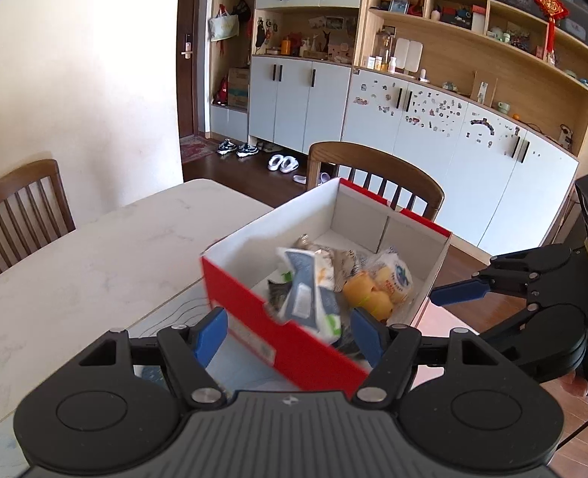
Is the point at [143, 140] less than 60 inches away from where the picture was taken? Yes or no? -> yes
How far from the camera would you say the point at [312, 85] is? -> about 76.5 inches
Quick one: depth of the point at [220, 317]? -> about 5.0 inches
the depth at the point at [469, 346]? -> about 3.0 inches
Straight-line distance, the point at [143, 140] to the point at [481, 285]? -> about 51.3 inches
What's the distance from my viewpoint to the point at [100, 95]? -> about 31.6 inches
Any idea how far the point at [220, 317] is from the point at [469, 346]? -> about 4.2 inches
